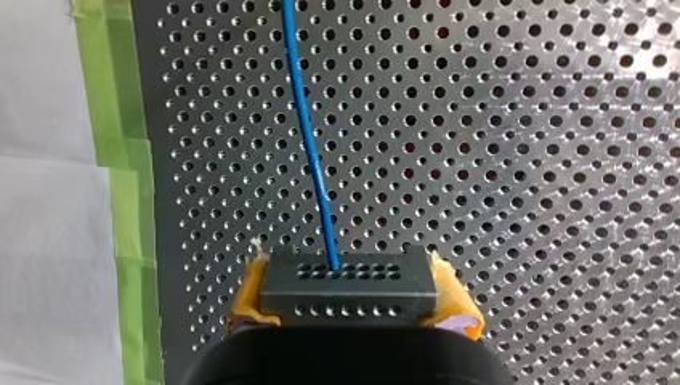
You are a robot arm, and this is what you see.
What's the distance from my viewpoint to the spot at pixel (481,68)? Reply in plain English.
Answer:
33.8 cm from the camera.
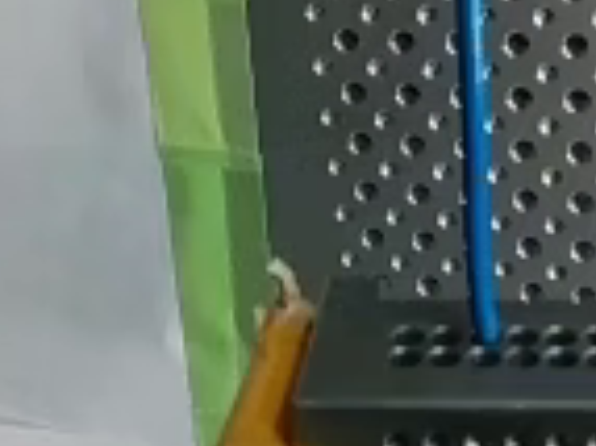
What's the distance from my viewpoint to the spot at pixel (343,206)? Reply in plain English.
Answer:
47.2 cm from the camera.
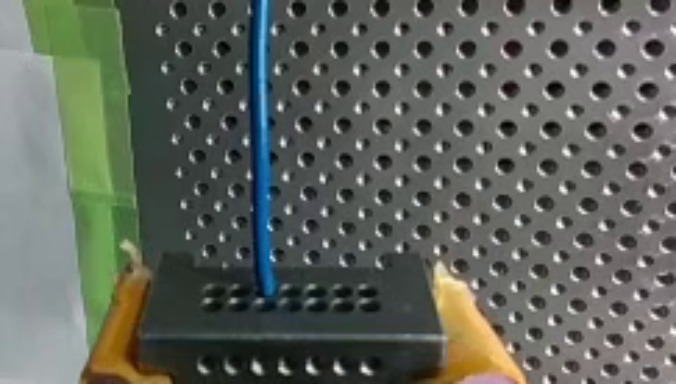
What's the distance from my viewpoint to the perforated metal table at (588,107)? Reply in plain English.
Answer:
40.2 cm from the camera.
